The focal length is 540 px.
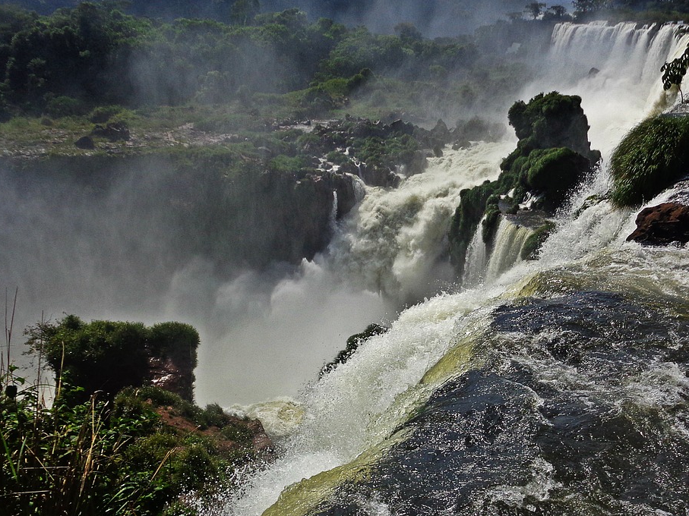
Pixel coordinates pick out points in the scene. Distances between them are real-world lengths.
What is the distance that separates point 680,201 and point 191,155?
3079 centimetres

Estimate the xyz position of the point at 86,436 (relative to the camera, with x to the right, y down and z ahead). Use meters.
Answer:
(-1.79, 1.25, 3.90)

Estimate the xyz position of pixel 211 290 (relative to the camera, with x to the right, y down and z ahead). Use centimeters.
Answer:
(-796, 199, 3347)

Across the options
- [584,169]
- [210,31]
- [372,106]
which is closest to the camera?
[584,169]

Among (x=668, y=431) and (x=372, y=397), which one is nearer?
(x=668, y=431)

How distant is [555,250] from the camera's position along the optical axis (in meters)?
13.4

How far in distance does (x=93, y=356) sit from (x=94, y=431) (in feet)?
40.0

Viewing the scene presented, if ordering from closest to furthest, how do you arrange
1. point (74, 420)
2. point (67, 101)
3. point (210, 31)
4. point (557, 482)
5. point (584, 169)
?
1. point (74, 420)
2. point (557, 482)
3. point (584, 169)
4. point (67, 101)
5. point (210, 31)

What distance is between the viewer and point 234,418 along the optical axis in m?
13.9

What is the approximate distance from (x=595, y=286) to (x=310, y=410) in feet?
21.7

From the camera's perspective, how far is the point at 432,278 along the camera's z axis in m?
25.9

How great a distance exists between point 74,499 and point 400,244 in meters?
24.9

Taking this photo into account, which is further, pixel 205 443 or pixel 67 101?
pixel 67 101

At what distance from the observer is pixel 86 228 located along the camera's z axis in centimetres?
3424

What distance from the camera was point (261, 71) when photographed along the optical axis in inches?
2475

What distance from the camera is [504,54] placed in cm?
6651

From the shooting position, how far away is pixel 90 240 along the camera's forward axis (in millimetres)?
34257

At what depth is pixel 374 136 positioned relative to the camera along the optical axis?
3966 cm

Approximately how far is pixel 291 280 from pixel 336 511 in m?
26.8

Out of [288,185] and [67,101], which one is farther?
[67,101]

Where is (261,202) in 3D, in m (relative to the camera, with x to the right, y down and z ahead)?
(-5.03, -3.38, 34.09)

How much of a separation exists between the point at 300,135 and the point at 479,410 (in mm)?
37683

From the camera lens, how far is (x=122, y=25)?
58836 mm
